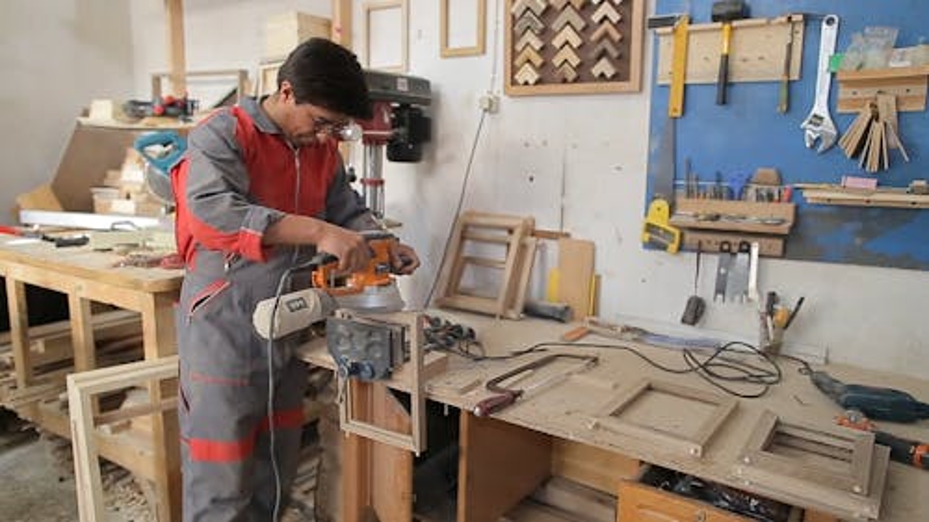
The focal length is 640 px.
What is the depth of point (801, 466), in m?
1.127
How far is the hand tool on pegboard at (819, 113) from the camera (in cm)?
167.2
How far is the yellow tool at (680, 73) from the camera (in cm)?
184.9
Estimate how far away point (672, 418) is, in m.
1.315
